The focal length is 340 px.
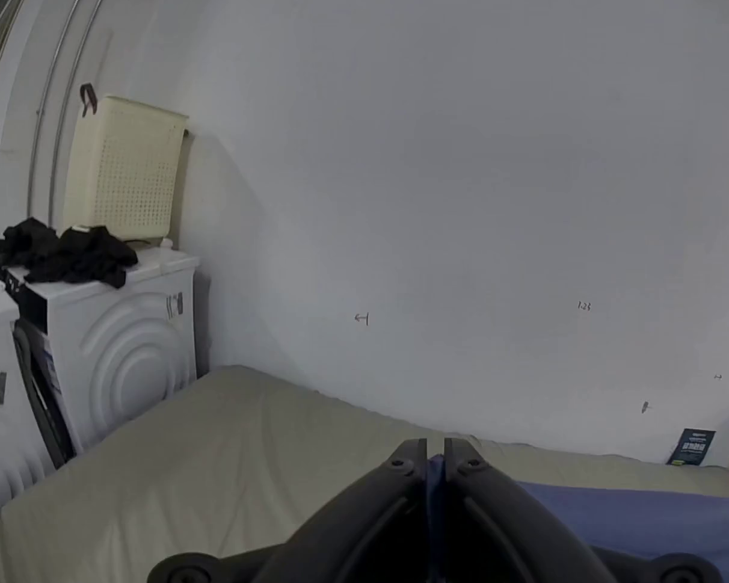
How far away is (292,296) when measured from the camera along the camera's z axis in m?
1.15

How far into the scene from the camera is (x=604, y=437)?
0.88 meters

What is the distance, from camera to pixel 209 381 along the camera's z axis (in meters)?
1.02

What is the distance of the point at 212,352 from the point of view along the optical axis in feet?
4.36

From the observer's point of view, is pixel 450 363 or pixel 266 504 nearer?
pixel 266 504

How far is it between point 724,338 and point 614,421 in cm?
49.1

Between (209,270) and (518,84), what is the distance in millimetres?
1233

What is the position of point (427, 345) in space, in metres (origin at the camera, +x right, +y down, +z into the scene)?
(0.189, 0.166, 1.018)

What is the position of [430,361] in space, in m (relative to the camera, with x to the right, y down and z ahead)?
(0.199, 0.218, 1.025)

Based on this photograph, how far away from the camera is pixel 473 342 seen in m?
0.97

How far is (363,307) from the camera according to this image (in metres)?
1.06

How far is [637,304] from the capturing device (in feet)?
2.55

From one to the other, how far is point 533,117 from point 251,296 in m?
1.08

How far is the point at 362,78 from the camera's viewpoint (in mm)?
931

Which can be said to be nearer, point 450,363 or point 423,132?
point 423,132

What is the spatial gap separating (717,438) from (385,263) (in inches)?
55.75

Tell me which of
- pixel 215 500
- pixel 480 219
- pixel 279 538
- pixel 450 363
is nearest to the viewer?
pixel 279 538

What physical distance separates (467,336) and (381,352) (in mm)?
279

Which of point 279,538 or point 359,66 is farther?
point 359,66

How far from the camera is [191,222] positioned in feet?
4.10

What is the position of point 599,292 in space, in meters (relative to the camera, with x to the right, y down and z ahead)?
(0.667, 0.002, 0.815)

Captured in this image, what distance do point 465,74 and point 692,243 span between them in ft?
2.81

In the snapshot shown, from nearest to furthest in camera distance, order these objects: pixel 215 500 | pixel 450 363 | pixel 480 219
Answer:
pixel 215 500 < pixel 480 219 < pixel 450 363
